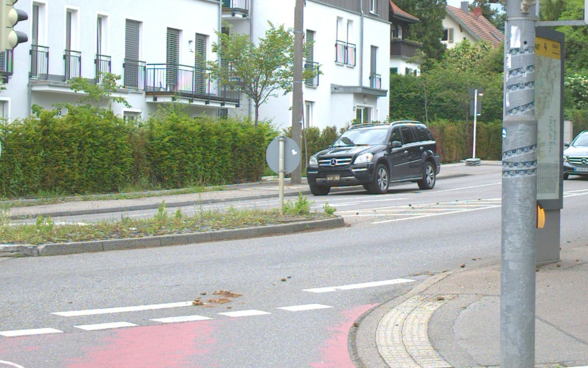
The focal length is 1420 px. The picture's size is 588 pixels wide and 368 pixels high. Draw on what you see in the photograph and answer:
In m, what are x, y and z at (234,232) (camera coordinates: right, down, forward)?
(-0.81, 0.66, 19.57)

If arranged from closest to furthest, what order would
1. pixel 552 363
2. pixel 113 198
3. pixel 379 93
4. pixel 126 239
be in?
pixel 552 363 → pixel 126 239 → pixel 113 198 → pixel 379 93

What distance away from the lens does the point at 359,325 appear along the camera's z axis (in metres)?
11.7

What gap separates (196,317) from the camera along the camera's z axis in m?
11.8

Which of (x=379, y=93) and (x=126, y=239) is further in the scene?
(x=379, y=93)

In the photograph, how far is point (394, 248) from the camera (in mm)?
18571

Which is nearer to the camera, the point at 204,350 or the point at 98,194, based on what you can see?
the point at 204,350

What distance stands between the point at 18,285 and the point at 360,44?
51725 millimetres

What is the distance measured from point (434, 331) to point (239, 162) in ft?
91.0

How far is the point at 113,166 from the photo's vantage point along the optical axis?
34.2m

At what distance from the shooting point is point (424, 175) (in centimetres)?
3735

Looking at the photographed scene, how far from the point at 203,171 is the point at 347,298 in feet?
79.2

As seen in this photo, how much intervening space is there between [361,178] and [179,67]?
16.9 metres

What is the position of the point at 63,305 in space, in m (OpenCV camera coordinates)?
(-2.01, 1.05, 12.41)

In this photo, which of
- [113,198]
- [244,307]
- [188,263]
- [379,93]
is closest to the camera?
[244,307]

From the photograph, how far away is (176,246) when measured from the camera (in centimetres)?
1861

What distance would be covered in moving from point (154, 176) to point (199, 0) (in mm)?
17278

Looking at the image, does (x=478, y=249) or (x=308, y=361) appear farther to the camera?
(x=478, y=249)

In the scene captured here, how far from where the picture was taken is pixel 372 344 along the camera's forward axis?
10.6 m

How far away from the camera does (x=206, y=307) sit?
1243 centimetres

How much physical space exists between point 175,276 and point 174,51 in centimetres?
3549

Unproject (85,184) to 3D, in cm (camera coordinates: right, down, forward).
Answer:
(-489, 2, 3339)

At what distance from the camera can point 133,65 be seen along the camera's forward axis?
156ft
